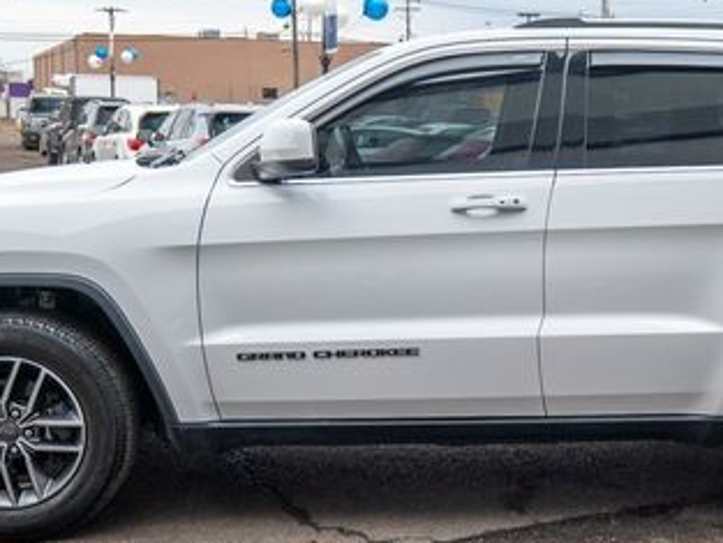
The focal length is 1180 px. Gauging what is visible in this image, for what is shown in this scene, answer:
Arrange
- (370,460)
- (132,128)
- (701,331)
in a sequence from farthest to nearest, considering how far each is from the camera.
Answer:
(132,128)
(370,460)
(701,331)

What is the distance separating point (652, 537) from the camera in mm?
4353

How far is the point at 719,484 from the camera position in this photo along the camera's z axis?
496 centimetres

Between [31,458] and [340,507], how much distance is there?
118cm

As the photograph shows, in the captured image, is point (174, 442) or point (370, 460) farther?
point (370, 460)

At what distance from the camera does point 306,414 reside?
4.30 meters

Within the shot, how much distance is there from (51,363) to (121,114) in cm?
1747

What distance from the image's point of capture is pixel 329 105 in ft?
14.2

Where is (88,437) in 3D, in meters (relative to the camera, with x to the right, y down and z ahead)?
(-0.96, 0.59, 4.32)

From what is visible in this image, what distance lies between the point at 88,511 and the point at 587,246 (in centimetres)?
203

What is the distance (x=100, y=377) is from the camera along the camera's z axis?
4.28 metres

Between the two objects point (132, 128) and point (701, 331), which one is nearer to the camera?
point (701, 331)

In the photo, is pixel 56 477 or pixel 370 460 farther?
pixel 370 460

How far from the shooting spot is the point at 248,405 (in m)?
4.30

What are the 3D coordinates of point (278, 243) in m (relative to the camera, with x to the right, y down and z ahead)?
(-0.29, -0.10, 4.20)

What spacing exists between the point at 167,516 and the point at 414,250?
4.86ft

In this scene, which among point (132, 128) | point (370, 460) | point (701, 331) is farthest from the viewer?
point (132, 128)

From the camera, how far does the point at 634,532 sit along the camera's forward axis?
4405 millimetres

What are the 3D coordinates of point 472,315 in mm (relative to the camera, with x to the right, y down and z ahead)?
(394, 155, 4178)

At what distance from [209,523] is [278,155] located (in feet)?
4.88

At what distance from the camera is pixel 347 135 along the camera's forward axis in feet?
14.3

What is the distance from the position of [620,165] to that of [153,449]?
267cm

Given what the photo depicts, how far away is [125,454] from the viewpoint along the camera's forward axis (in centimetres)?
434
